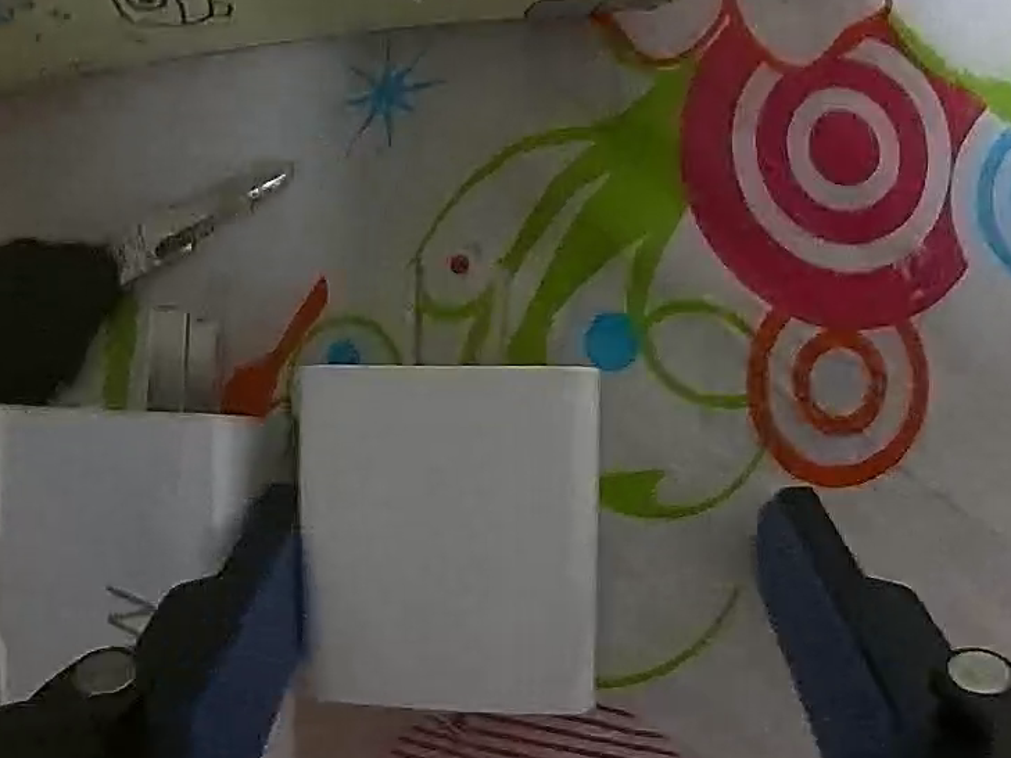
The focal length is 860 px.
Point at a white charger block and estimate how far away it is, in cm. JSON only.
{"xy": [450, 491], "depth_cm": 10.8}
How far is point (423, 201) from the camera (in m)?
0.14
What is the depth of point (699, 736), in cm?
11.9
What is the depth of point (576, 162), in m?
0.14
